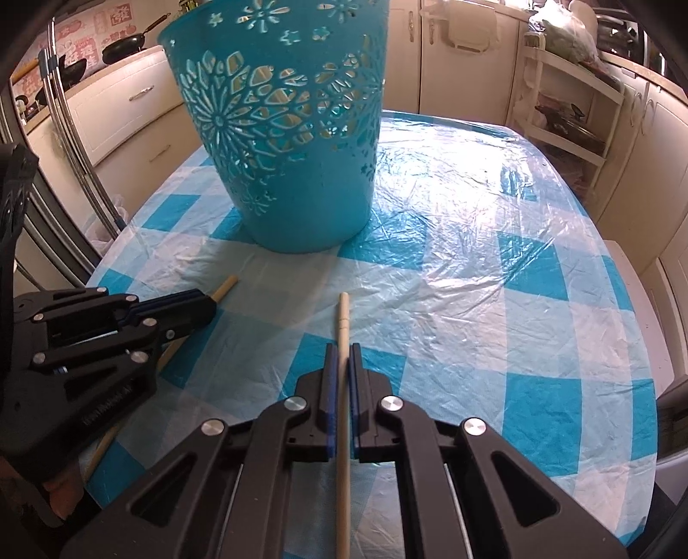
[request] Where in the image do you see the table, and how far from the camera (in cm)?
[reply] [516, 267], 15 centimetres
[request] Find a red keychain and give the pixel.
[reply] not in this picture
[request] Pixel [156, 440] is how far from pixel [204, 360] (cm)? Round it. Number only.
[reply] 6
